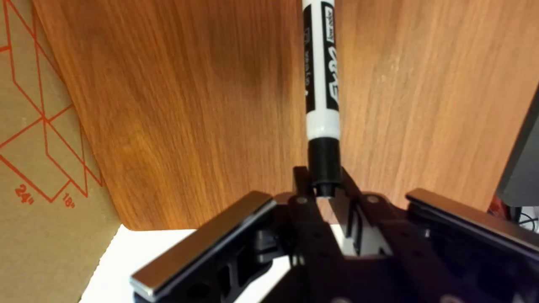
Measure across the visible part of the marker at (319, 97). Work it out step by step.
True size ≈ 1.6 cm
Edge pixels: (306, 98), (338, 97)
Size in pixels = sqrt((338 - 306)^2 + (98 - 97)^2) = 32 px
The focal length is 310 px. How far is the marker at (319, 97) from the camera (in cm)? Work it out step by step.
Distance from the camera = focal length * true size / size in pixels = 310 * 1.6 / 32 = 15.5 cm
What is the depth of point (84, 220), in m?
0.252
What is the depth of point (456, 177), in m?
0.264
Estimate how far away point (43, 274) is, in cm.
20.9
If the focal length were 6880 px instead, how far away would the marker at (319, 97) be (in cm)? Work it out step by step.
Distance from the camera = focal length * true size / size in pixels = 6880 * 1.6 / 32 = 344.0 cm
